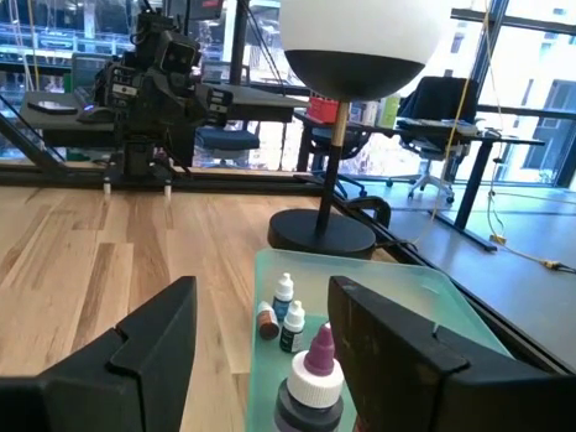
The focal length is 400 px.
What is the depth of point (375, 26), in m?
0.412
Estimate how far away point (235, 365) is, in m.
0.341
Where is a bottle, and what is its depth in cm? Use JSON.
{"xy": [294, 318], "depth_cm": 35.2}
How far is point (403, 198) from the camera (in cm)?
387.9
